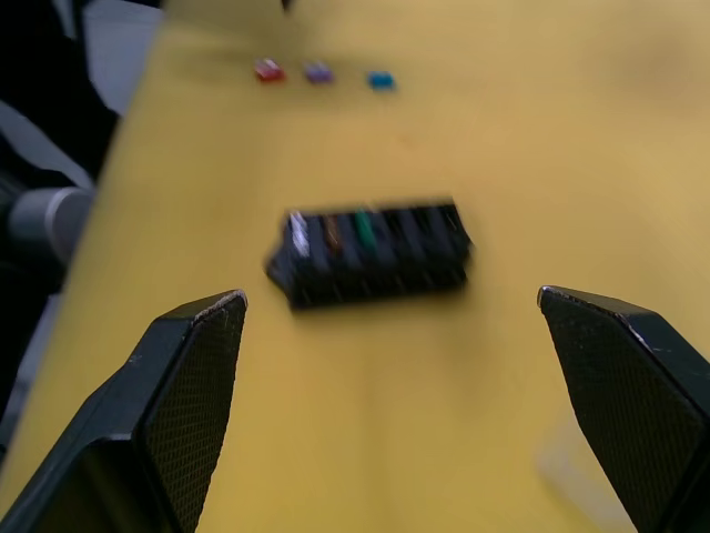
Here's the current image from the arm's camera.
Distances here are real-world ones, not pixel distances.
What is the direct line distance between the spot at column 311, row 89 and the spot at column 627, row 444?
290 mm
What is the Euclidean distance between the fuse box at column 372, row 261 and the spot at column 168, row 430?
147 mm
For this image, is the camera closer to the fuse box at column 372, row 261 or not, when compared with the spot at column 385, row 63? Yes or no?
yes
